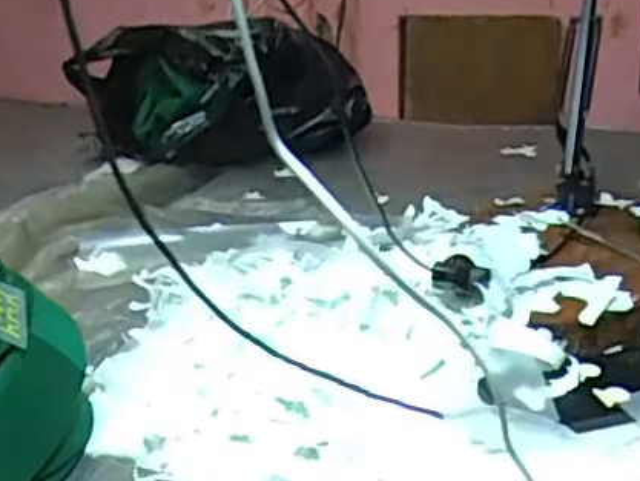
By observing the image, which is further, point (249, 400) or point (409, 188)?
point (409, 188)

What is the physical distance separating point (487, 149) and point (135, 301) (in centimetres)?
66.7

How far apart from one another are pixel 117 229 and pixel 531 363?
51.2 cm

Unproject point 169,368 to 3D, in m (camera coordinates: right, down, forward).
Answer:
(-0.124, 0.105, 0.734)

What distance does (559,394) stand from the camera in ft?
2.190

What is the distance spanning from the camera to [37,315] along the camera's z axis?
644 mm

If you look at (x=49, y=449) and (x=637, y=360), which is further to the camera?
(x=637, y=360)

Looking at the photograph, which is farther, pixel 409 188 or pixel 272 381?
pixel 409 188

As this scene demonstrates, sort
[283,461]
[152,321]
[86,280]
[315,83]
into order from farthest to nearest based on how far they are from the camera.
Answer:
[315,83]
[86,280]
[152,321]
[283,461]

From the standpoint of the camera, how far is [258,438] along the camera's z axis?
63.0 cm

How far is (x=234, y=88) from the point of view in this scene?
1.268m

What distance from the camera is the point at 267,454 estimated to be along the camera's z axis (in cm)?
61.9

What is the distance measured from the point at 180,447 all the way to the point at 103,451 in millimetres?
62

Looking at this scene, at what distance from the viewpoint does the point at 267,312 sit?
0.746 m

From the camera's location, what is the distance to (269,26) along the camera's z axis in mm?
1320

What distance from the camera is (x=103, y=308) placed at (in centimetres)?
86.6

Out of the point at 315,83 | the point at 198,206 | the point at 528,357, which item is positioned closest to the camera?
the point at 528,357

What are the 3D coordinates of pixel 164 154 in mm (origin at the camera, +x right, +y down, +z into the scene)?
(-231, -128, 1317)

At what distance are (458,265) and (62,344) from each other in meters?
0.310

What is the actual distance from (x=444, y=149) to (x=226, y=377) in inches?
28.60

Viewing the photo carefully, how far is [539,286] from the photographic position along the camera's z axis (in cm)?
75.4

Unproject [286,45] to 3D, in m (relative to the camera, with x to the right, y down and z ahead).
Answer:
(-0.051, -0.293, 1.320)

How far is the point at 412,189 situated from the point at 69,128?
0.581 meters
